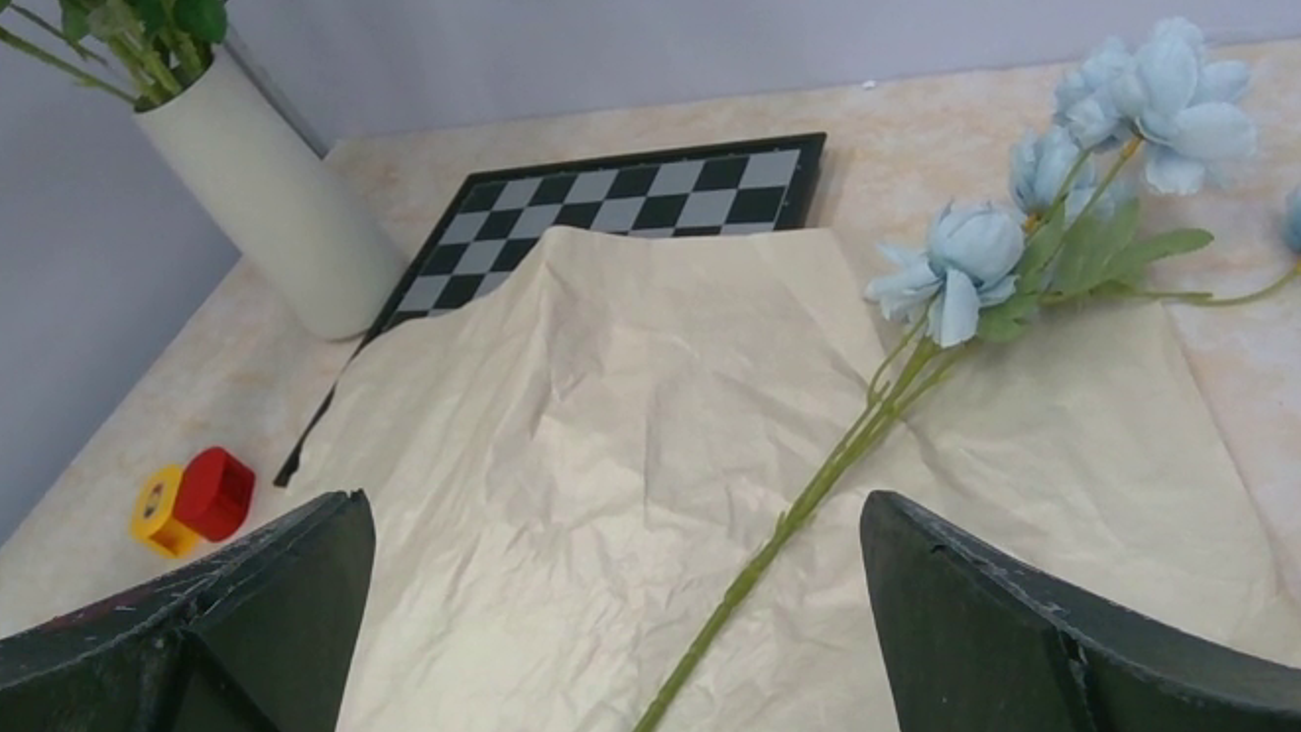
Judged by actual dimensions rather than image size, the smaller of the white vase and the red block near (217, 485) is the red block.
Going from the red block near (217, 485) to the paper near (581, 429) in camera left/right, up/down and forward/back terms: 25.8cm to the right, 4.4cm up and 12.0cm back.
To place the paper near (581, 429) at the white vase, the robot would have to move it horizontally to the left in the image.
